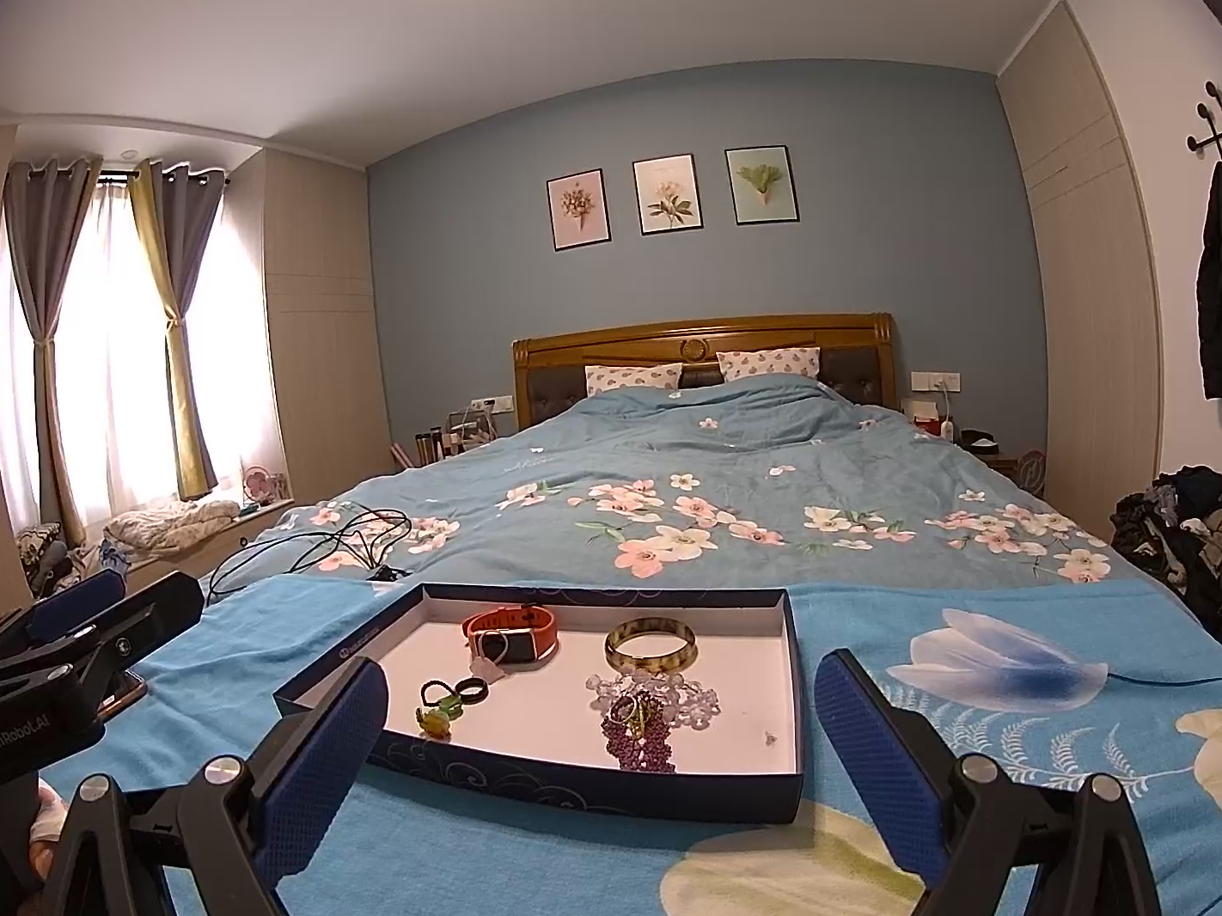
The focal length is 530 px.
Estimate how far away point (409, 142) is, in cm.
235.7
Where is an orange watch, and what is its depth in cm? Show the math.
Pixel: (511, 634)
Endpoints: (467, 639), (556, 631)
Size in pixels = sqrt((556 - 467)^2 + (639 - 631)^2) = 89 px
Real size: about 6.3 cm
Depth = focal length * real size / size in pixels = 530 * 6.3 / 89 = 37.5 cm
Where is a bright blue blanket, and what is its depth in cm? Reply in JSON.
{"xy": [455, 910], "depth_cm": 16.4}
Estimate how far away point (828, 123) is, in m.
1.779
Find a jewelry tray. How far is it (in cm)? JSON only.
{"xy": [531, 743], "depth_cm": 27.1}
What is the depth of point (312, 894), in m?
0.162
